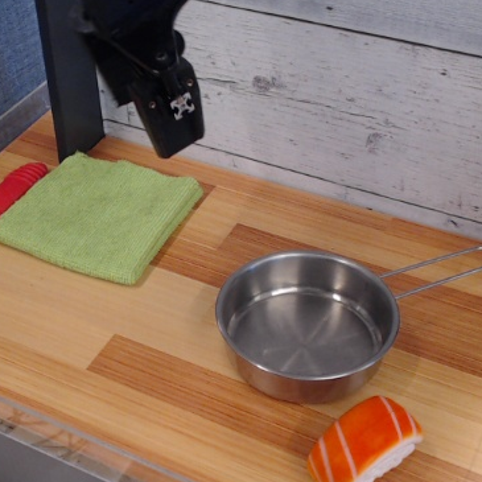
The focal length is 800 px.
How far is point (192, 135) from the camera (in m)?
0.41
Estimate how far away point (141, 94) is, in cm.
36.8
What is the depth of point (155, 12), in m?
0.37
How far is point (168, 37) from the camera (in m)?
0.36
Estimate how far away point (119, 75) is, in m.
0.44
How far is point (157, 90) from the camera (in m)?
0.37
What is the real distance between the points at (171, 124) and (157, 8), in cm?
5.5
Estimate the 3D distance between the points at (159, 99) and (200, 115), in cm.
2.8
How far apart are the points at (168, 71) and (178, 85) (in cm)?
1.2
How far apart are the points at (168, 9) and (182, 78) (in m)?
0.03
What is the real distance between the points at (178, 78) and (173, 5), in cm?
3.4
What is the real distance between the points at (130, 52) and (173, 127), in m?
0.05
